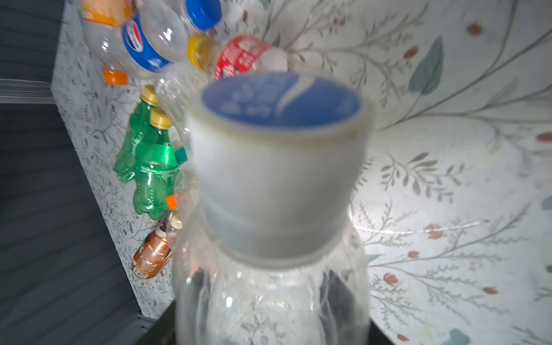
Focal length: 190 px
Prompt: Please tell me the depth of the surface at (451, 297) as seen from the camera. Use centimetres.
Response: ~15.3 cm.

Prompt: depth from camera for the surface at (361, 178)
Use centimetres.
Response: ~17.0 cm.

Prompt: I'm checking: the surface at (177, 308) further than 13 cm from the camera? True or false?
Response: False.

